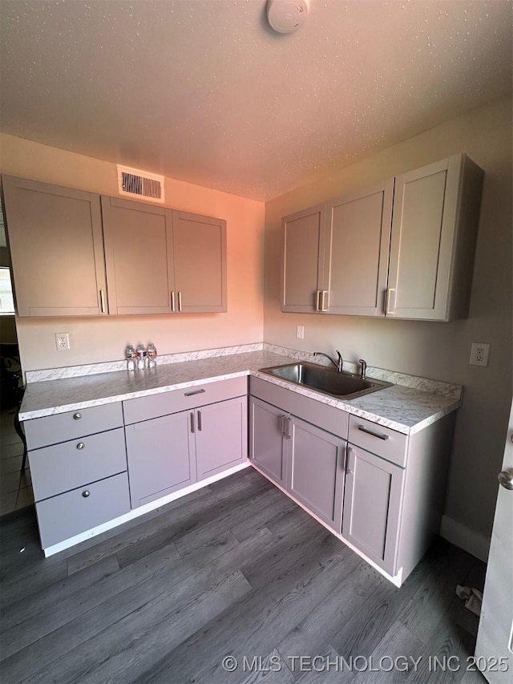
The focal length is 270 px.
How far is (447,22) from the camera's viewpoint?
1.00 meters

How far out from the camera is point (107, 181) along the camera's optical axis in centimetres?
204

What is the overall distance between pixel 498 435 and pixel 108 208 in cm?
271

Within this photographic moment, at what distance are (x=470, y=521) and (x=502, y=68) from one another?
2.32 meters

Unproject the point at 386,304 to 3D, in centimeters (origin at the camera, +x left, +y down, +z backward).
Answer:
(-78, -22, -162)

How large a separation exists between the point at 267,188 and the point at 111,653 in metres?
3.19

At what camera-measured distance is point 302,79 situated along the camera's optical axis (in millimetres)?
1276

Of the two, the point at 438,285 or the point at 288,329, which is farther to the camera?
the point at 288,329

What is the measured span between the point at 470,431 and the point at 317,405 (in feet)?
2.88

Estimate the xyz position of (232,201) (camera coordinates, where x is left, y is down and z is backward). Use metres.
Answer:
(0.24, -1.39, -2.70)

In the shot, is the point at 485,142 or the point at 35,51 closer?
the point at 35,51

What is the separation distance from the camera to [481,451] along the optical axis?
1.55 m

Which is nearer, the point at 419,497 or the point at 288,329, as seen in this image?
the point at 419,497

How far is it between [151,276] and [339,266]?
1.36m

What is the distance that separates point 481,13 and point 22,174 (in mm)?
2452

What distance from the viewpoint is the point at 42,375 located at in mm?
1896

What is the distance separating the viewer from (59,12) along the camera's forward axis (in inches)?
38.2

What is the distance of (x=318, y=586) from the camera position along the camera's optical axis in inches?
57.1

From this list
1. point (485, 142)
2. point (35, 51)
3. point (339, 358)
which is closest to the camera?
point (35, 51)

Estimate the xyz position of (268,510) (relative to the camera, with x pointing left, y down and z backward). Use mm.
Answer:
(-85, 1225, -1976)

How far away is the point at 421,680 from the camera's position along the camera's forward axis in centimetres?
109

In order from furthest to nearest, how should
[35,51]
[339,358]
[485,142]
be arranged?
1. [339,358]
2. [485,142]
3. [35,51]

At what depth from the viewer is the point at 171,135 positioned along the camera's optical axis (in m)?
1.69
